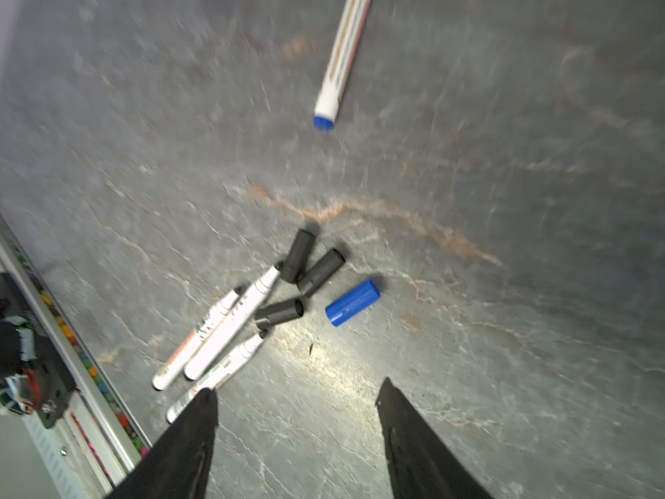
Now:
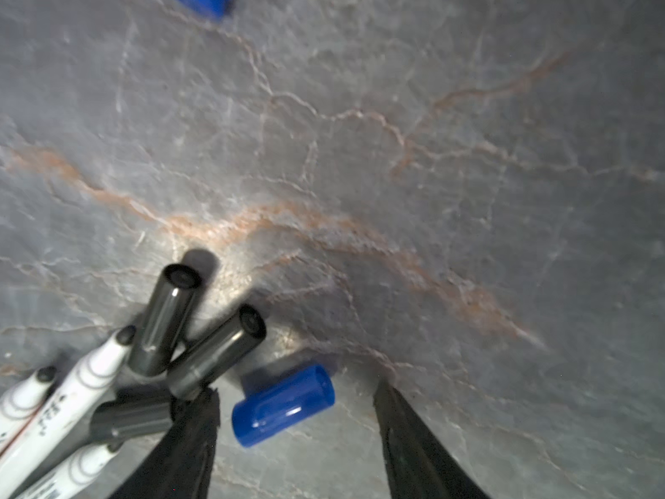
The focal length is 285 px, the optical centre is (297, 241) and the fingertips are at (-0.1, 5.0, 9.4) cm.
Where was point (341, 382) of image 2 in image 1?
[385, 294]
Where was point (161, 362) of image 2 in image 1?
[295, 278]
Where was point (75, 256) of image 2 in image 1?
[258, 231]
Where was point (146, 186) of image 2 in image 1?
[294, 197]
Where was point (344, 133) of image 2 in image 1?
[379, 164]
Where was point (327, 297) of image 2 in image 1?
[375, 243]
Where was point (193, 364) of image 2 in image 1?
[308, 277]
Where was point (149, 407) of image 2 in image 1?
[284, 306]
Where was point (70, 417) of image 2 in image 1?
[248, 310]
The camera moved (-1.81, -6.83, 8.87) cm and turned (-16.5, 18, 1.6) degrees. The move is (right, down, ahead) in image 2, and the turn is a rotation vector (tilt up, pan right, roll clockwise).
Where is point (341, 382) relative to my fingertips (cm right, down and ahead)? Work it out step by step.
Match in image 1: (385, 294)
Lens distortion: small
With the camera's turn undone = (385, 294) rotated by (16.5, -18, -1.6) degrees = (292, 209)
Parallax in y = 209 - 382 = -173 px
Pixels from centre = 209 - 241 = -32 px
Depth = (focal length * move down - pixels from centre * move ahead) / parallax = (285 * (-6.83) - (-32) * 8.87) / (-173) = (-1946.55 - (-283.84)) / (-173) = -1662.71 / (-173) = 9.6 cm
Right of the camera ≈ 1.5 cm
Down from the camera ≈ 4.5 cm
From the fingertips = (right, down, depth) - fingertips = (1.5, 4.5, 9.6) - (-0.1, 5.0, 9.4) = (1.6, -0.5, 0.2) cm
Is that point where the fingertips would close? yes
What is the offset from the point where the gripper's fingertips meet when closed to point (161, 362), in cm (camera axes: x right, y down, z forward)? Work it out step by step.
Match in image 1: (295, 278)
Lens distortion: small
With the camera's turn undone = (295, 278) rotated by (16.5, -18, -1.6) degrees = (201, 196)
Parallax in y = 196 - 362 = -166 px
Pixels from centre = 196 - 241 = -45 px
Depth = (focal length * move down - pixels from centre * move ahead) / parallax = (285 * (-6.83) - (-45) * 8.87) / (-166) = (-1946.55 - (-399.15)) / (-166) = -1547.4 / (-166) = 9.3 cm
Right of the camera ≈ -4.5 cm
Down from the camera ≈ 3.7 cm
From the fingertips = (right, down, depth) - fingertips = (-4.5, 3.7, 9.3) - (-0.1, 5.0, 9.4) = (-4.4, -1.3, -0.1) cm
Is that point where the fingertips would close? maybe
